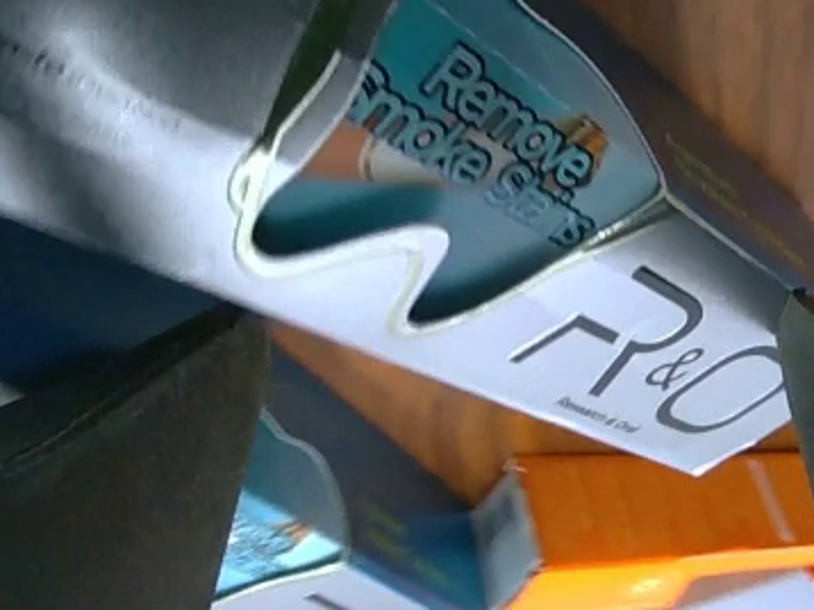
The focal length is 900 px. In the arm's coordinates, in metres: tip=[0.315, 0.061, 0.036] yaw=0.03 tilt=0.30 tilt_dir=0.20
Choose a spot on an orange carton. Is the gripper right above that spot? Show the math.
Orange carton: pixel (590, 536)
Going straight down, the gripper lands at: (521, 303)
Offset right in the image ≈ 0.019 m
Offset up in the image ≈ -0.115 m
Image right, in the arm's axes = (cos(yaw), sin(yaw)) = (cos(0.03), sin(0.03)) = (1.000, 0.030)
Image up, in the arm's axes = (-sin(yaw), cos(yaw)) = (-0.030, 1.000)
Move = offset right × image right + offset up × image up = 0.019 × (1.000, 0.030) + (-0.115) × (-0.030, 1.000) = (0.022, -0.114) m
New position = tip + move = (0.315, 0.061) + (0.022, -0.114) = (0.337, -0.053) m
Distance to move = √(0.022² + (-0.114)²) = 0.116 m
Lined up (within 0.02 m)? 0.116 ≥ 0.02, so no
